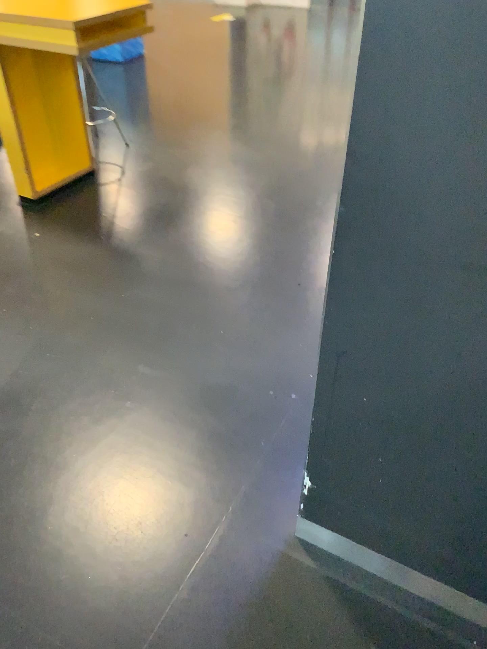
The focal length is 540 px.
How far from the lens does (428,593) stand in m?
1.24

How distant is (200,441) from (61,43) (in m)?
1.85

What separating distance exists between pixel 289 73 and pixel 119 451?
3.98 meters

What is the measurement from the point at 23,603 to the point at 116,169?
2392 millimetres

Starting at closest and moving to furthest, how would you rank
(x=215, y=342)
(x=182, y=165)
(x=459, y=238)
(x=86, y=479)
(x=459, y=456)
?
(x=459, y=238)
(x=459, y=456)
(x=86, y=479)
(x=215, y=342)
(x=182, y=165)

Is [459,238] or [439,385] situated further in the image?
[439,385]

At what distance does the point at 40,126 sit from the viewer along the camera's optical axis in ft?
9.11

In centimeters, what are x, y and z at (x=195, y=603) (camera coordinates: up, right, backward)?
(-65, -11, -123)

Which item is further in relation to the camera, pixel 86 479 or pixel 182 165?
pixel 182 165

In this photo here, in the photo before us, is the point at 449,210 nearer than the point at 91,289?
Yes

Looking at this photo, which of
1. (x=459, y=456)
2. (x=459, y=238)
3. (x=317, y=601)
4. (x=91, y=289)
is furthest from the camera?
(x=91, y=289)

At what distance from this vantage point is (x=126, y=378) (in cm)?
180

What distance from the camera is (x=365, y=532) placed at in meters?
1.23

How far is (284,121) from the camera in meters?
3.72

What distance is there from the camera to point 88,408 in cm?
169

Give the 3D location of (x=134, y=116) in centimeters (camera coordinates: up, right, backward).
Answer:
(142, -76, -380)

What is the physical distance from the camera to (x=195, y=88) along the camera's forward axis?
431 centimetres

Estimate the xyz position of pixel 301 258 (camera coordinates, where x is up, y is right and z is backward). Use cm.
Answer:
(26, 26, -236)

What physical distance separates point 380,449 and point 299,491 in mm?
449

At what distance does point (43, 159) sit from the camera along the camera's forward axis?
284cm

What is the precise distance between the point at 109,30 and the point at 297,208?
1.19m

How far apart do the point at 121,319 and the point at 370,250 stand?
1384mm

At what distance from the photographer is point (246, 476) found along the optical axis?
4.92 feet
